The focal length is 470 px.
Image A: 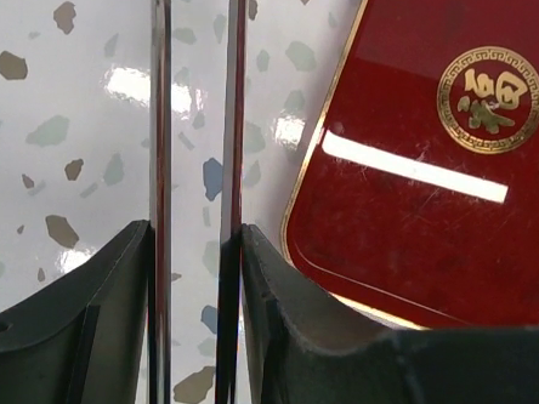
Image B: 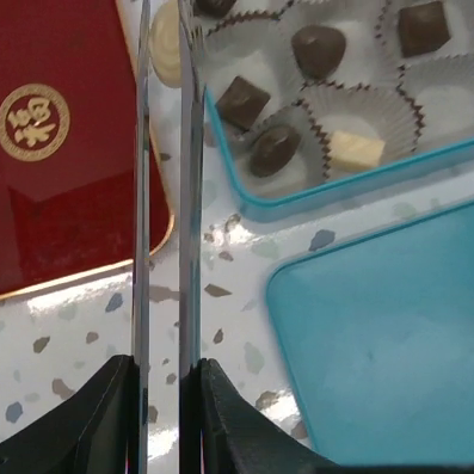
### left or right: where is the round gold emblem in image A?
right

